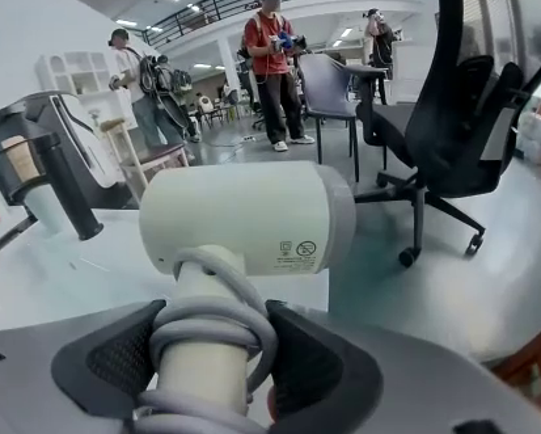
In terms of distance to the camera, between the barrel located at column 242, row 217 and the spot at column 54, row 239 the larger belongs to the spot at column 54, row 239.
